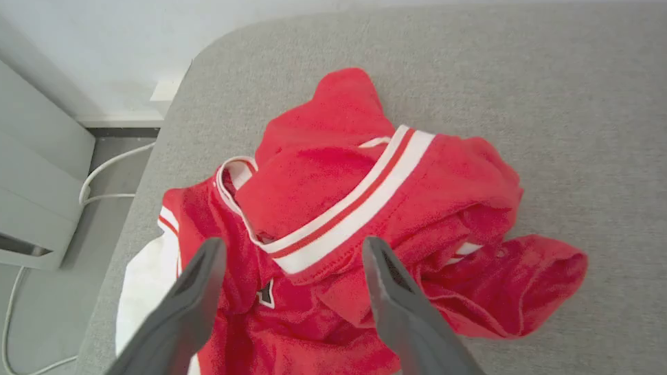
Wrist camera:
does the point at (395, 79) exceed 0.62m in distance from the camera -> No.
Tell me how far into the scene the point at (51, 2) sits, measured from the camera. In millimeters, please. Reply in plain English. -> In camera coordinates, the point at (51, 2) has a depth of 513mm.
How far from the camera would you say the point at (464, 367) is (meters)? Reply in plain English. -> The distance from the camera to the point at (464, 367) is 0.061m.
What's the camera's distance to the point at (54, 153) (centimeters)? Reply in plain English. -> Measured from the camera, the point at (54, 153) is 71.8cm away.
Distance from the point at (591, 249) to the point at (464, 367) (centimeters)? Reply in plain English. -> The actual distance between the point at (464, 367) and the point at (591, 249) is close to 18.1cm.
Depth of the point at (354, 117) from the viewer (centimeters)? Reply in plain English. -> The point at (354, 117) sits 23.2cm from the camera.
